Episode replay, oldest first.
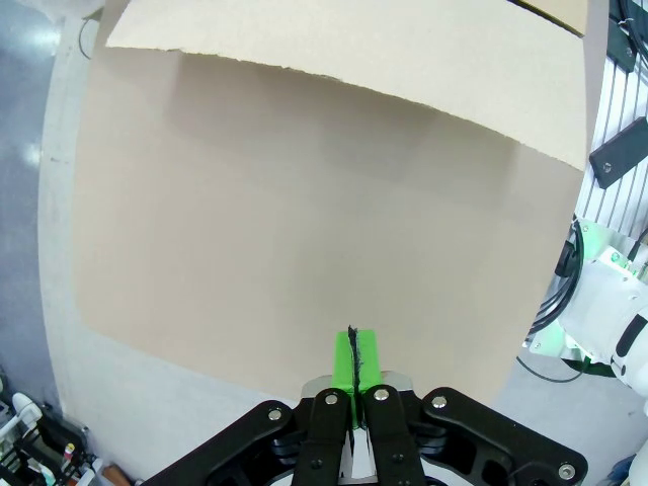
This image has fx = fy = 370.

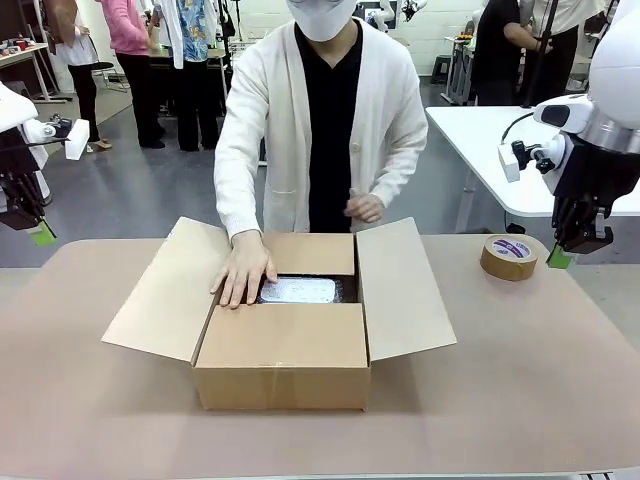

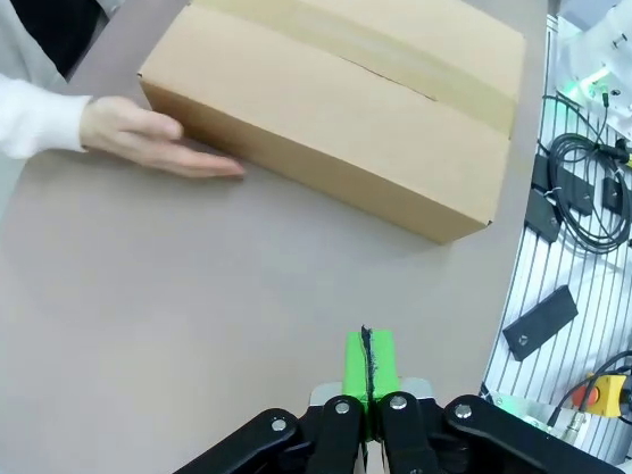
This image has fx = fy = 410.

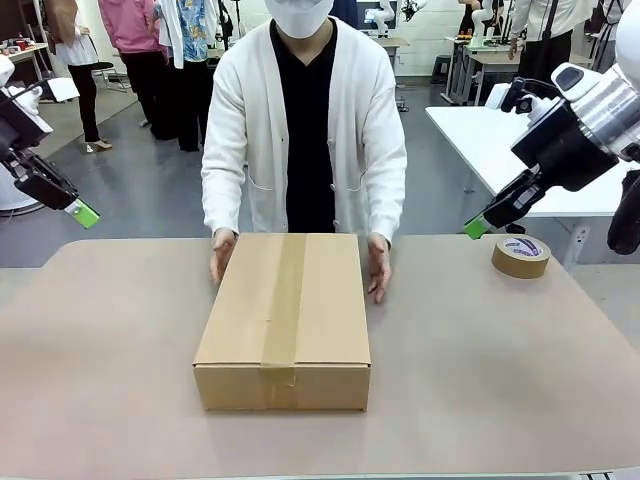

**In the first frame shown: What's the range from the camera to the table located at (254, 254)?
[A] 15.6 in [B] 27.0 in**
A

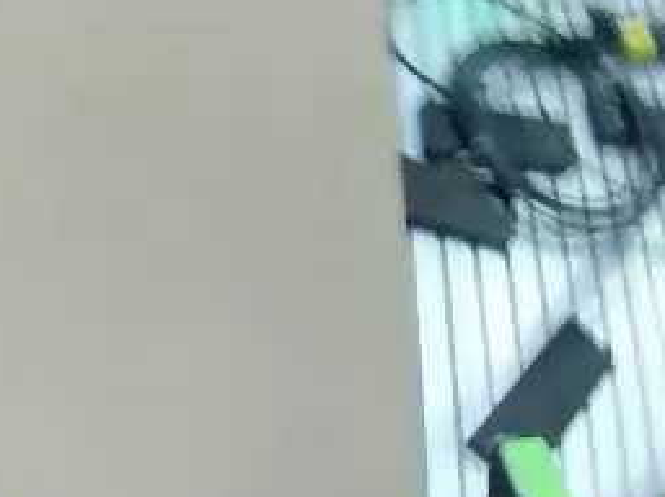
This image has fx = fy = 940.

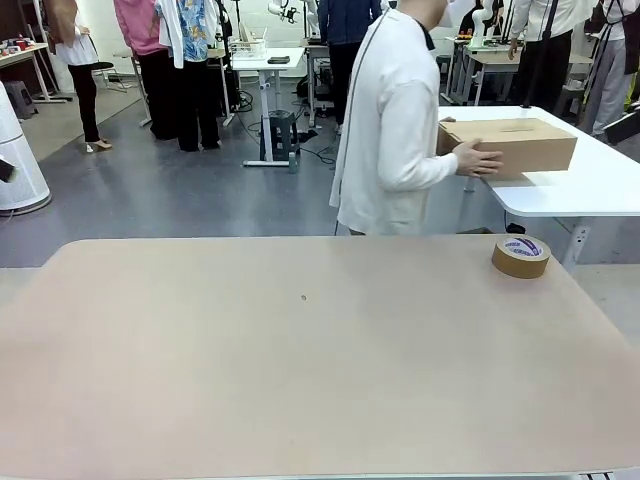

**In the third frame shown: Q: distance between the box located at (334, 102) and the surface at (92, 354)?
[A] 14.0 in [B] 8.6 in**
A

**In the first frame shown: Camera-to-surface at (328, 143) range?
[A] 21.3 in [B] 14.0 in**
B

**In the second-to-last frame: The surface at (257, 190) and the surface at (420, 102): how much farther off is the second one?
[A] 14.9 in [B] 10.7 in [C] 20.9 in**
B

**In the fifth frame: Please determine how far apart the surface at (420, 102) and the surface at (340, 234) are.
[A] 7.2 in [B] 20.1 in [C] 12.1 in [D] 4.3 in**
C

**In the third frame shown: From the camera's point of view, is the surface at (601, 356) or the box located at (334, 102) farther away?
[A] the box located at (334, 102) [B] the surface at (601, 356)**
B

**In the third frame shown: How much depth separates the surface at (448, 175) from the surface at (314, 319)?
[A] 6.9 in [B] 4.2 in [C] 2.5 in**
C

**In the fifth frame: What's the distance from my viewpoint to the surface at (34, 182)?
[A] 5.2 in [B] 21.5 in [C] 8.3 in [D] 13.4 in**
B

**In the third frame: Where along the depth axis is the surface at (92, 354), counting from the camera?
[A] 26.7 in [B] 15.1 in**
B

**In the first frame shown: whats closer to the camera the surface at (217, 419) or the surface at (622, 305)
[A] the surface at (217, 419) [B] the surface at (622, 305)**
B

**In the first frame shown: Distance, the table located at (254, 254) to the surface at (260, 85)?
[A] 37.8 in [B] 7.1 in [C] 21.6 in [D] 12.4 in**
B

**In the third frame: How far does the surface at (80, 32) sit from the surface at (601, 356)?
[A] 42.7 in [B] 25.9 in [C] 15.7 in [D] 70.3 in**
A

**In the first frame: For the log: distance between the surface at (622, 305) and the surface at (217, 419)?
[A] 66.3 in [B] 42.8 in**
A

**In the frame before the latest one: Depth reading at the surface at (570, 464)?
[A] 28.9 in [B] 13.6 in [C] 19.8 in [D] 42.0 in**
A

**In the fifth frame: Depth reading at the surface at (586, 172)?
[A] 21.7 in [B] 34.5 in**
B

